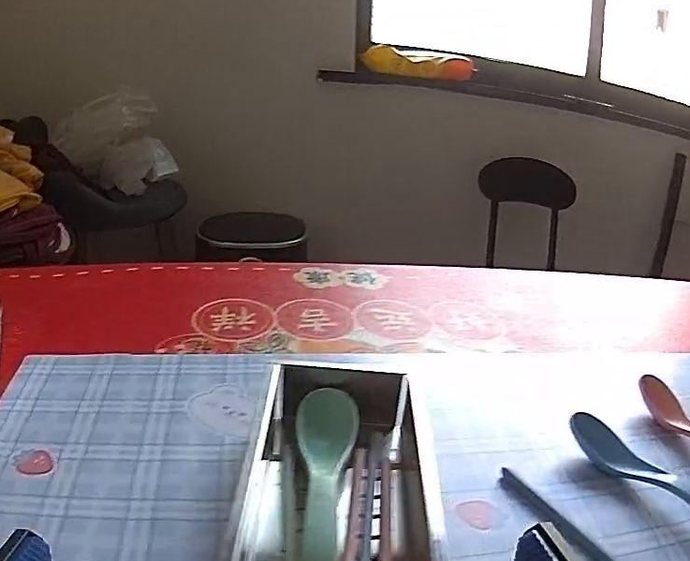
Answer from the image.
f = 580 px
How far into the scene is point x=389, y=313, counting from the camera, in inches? Its depth is about 21.3in.
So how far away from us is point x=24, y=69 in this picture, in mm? 1102mm from the camera.
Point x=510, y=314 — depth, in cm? Its depth is about 56.6cm.
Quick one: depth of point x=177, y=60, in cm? Looks like 117.5cm.
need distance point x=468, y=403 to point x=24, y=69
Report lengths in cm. About 120.7cm apart.
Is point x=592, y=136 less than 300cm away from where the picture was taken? Yes
